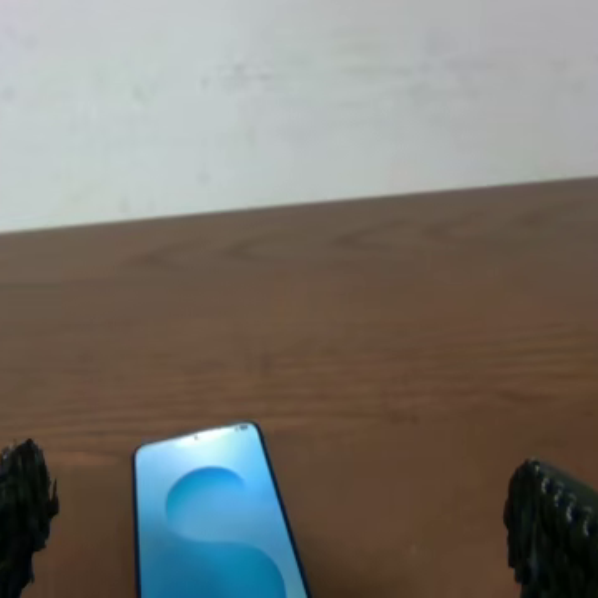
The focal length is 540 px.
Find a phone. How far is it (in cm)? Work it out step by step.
Pixel: (213, 534)
Endpoints: (134, 513), (282, 509)
Size in pixels = √((282 − 134)² + (513 − 509)²) = 148 px
Actual size ≈ 7.5 cm
Depth = focal length × actual size / size in pixels = 540 × 7.5 / 148 = 27.4 cm
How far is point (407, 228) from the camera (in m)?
0.56
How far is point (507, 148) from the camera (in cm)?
63.4
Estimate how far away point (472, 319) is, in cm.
41.9
